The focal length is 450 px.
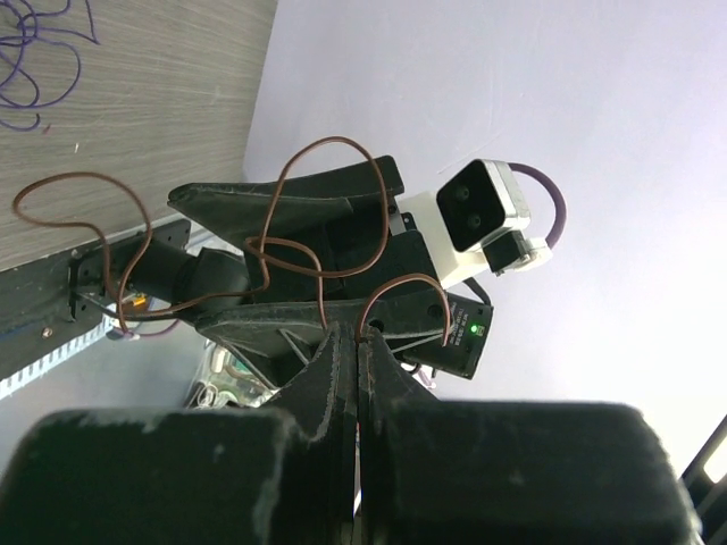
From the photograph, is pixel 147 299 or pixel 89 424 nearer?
pixel 89 424

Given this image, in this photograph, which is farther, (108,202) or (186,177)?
(186,177)

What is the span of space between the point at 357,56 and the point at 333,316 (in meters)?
0.588

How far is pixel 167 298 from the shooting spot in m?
0.498

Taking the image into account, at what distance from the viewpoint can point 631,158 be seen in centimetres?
66.6

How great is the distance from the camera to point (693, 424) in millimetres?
794

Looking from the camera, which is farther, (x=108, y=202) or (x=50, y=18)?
(x=108, y=202)

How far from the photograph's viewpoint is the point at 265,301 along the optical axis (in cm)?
24.5

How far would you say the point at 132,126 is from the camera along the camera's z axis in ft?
1.428

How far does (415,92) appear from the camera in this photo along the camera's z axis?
0.680 m

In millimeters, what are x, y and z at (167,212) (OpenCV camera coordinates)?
(-246, -77, 555)

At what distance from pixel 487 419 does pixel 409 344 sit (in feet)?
0.651

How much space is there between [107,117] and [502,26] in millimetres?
535

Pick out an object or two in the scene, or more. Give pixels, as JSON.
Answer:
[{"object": "brown cable", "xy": [329, 139]}]

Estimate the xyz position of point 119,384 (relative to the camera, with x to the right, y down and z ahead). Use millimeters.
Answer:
(-325, 146, 588)

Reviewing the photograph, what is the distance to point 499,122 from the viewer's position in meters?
0.676

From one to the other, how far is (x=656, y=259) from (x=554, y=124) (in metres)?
0.275

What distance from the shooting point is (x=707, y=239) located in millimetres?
686
